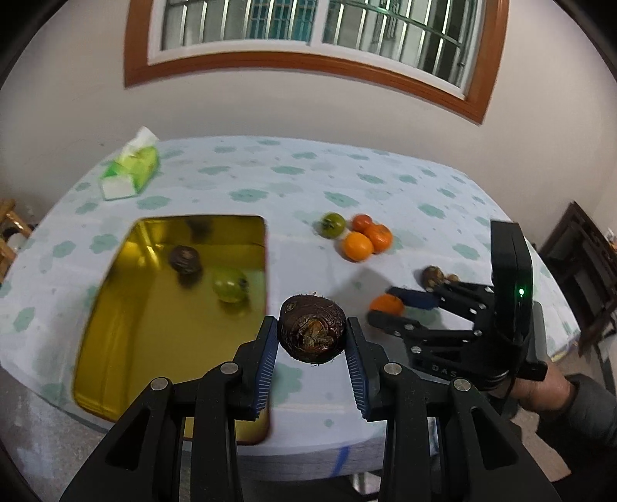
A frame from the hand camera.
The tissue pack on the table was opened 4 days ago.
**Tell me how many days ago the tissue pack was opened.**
The tissue pack was opened 4 days ago.

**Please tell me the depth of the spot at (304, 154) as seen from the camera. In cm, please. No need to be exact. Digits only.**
56

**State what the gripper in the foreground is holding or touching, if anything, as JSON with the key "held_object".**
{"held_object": "dark brown, round, rough-looking item"}

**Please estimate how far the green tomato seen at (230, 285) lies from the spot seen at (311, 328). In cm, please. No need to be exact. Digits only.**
15

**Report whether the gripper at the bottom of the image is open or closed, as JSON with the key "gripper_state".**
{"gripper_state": "open"}

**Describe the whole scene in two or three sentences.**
A table with a pale cloth patterned with green shapes stands in a room with a wood-framed, barred window. On it are a yellow tray with a dark round item and a green one inside, a tissue pack, and some loose orange, green and brown produce. Robot gripper jaws reach in from the bottom, and a second black gripper device, with a person's hand near it, comes in from the right.

